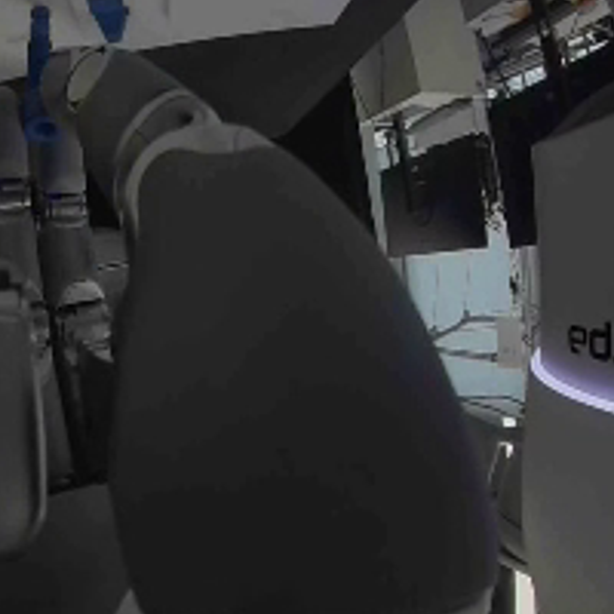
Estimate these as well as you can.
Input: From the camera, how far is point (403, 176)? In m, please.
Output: 1.643
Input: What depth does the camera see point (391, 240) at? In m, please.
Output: 1.909
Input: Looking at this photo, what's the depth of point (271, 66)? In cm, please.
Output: 42.2
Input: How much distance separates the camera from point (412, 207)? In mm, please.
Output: 1674
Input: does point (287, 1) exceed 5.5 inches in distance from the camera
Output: Yes
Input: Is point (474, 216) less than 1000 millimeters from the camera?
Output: No
